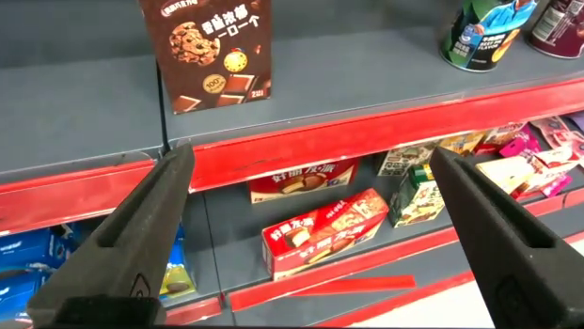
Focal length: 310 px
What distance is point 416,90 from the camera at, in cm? 33.2
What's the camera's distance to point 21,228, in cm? 24.2
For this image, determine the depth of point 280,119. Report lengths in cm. 29.4
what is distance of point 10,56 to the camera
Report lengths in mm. 315
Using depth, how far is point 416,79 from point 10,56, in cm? 42.8
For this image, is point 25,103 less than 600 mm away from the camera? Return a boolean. True
